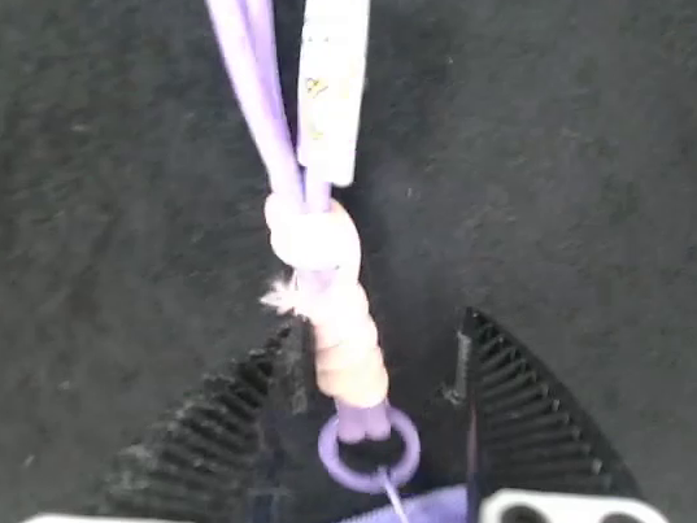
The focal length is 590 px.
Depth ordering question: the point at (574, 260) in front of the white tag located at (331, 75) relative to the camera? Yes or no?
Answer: no
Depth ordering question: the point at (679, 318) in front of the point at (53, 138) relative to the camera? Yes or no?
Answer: no
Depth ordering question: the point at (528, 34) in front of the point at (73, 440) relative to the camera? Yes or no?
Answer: yes
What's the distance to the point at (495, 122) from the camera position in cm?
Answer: roughly 12.5 centimeters
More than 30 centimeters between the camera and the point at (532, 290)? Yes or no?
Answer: no
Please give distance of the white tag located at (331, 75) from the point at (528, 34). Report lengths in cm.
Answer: roughly 4.7 centimeters
